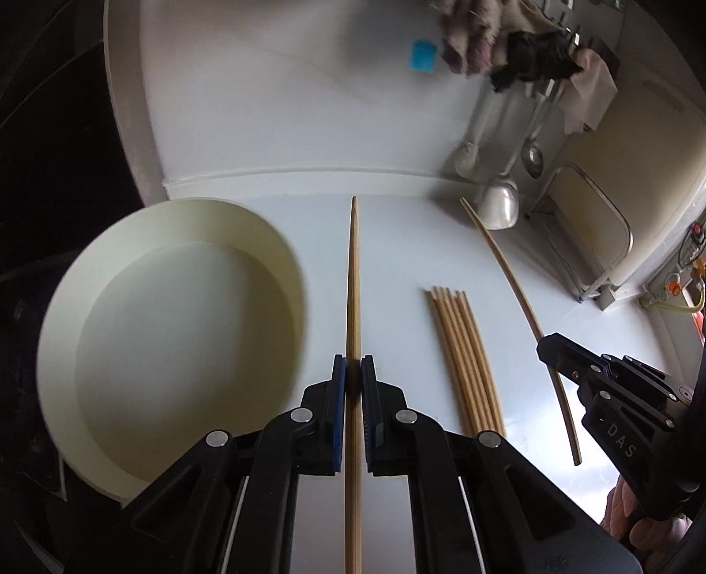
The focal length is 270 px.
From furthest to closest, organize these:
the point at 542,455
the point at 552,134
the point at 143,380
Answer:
the point at 552,134
the point at 542,455
the point at 143,380

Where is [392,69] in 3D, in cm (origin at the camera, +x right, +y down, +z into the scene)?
(5.2, -29.5, 26.0)

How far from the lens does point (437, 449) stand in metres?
0.06

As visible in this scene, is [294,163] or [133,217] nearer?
[133,217]

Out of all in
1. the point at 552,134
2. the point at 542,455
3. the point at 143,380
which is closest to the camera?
the point at 143,380

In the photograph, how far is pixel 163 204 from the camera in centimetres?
23.7

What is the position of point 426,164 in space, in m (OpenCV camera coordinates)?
(0.121, -0.215, 0.397)

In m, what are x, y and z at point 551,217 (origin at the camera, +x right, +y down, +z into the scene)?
(0.436, -0.171, 0.460)

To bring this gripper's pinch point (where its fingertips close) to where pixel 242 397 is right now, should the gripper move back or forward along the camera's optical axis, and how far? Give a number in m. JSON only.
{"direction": "forward", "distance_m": 0.068}

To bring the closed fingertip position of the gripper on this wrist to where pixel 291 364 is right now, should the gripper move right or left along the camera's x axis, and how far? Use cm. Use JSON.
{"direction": "left", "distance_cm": 5.2}

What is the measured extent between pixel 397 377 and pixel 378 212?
0.25 meters

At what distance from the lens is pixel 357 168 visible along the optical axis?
38.8 cm

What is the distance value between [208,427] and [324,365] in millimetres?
123

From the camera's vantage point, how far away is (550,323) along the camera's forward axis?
0.32 metres

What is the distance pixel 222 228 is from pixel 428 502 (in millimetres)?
301

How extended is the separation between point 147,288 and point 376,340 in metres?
0.26

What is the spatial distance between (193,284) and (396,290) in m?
0.23

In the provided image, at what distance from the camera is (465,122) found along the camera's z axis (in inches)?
13.17

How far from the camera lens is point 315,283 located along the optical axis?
0.30 meters

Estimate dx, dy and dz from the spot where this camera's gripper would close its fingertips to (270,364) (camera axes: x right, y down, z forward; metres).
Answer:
(-0.070, 0.025, 0.089)

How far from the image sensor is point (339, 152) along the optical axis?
1.185 ft

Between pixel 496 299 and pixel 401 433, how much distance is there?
1.042 ft

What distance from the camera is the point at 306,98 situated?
0.929 feet

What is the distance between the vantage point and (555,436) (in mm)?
227

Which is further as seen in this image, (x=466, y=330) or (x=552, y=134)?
(x=552, y=134)

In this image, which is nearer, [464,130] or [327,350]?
[327,350]

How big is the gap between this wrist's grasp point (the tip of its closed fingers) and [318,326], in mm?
148
